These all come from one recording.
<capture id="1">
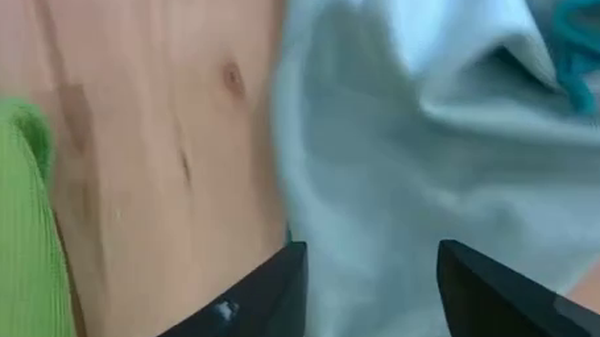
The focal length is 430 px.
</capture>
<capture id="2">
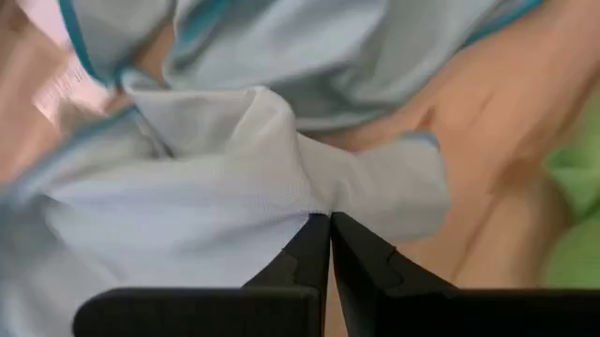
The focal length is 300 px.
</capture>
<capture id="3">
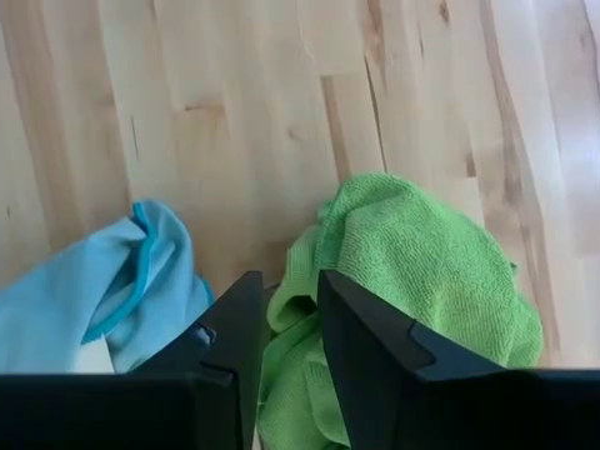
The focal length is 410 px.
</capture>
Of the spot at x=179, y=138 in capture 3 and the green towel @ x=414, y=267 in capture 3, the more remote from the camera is the spot at x=179, y=138 in capture 3.
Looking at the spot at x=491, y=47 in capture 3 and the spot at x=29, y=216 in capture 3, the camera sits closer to the spot at x=29, y=216 in capture 3.
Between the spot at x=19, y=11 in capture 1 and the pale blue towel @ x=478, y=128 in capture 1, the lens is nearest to the pale blue towel @ x=478, y=128 in capture 1.
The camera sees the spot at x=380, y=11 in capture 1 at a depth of 5.8 inches.
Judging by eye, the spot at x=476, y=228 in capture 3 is 10.6 inches from the camera.
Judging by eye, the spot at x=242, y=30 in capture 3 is 13.7 inches from the camera.
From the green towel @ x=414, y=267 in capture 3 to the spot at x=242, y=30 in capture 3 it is 9.8 inches.
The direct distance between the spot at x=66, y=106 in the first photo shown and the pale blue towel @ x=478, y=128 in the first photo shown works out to 6.5 inches.
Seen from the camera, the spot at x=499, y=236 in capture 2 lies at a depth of 8.1 inches.
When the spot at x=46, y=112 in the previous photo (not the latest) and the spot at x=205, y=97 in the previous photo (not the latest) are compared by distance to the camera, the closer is the spot at x=205, y=97 in the previous photo (not the latest).
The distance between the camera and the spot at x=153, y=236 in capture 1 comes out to 6.8 inches.
